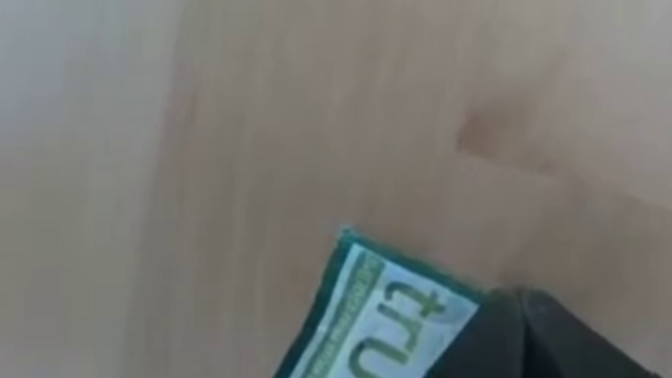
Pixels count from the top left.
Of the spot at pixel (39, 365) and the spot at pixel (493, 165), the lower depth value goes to the spot at pixel (493, 165).
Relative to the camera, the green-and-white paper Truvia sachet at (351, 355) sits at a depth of 9.9 centimeters.
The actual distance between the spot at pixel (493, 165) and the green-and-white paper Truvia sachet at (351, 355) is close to 3.6 centimeters.
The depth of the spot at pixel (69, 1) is 9.9 centimeters.
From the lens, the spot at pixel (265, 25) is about 9.3 centimeters away.
